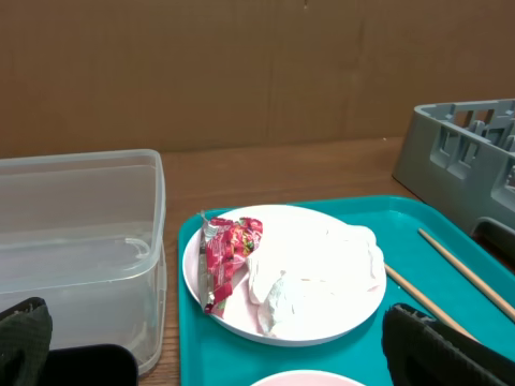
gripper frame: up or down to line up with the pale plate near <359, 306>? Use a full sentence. In the end effector's frame, the vertical direction toward the pale plate near <359, 306> is down.
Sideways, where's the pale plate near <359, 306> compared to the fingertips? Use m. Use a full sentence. To be in line with the pale plate near <359, 306>, the fingertips should slide 0.12 meters to the right.
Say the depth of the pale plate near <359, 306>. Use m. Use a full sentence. Looking through the camera, the pale plate near <359, 306> is about 0.29 meters away.
